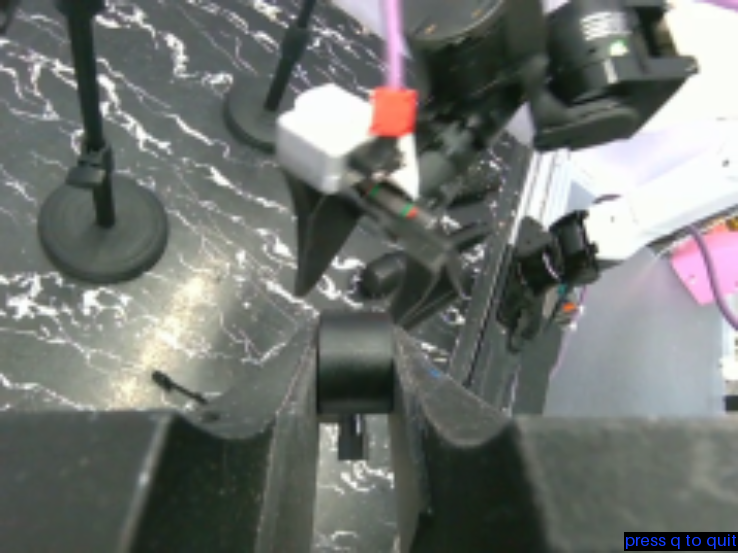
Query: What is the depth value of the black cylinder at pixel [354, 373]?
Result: 121 mm
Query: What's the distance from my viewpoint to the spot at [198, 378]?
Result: 446 mm
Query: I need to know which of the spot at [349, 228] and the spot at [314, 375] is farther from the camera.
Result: the spot at [349, 228]
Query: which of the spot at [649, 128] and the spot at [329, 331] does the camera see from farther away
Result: the spot at [649, 128]
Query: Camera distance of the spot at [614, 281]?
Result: 772 mm
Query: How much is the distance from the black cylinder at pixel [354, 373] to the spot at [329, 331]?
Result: 14 mm
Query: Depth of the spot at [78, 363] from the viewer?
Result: 407 mm
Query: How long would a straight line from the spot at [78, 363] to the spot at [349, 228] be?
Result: 279 mm
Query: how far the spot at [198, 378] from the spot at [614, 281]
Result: 687 mm
